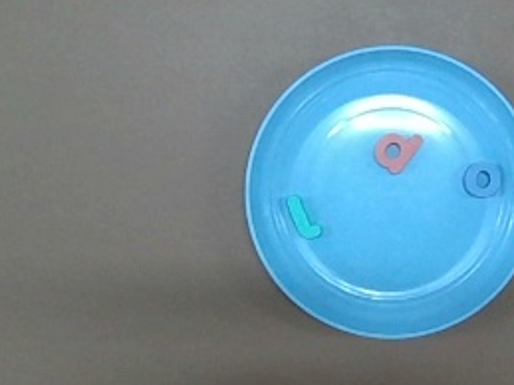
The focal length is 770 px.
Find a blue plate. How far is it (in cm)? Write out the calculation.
Pixel: (391, 181)
Edges: (392, 46), (392, 338)
Apparent size = 338 - 46 = 292 px
Real size: about 19.9 cm
Depth = focal length * real size / apparent size = 770 * 19.9 / 292 = 52.5 cm
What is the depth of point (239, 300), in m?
0.551
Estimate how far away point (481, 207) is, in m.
0.538
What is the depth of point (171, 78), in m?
0.538
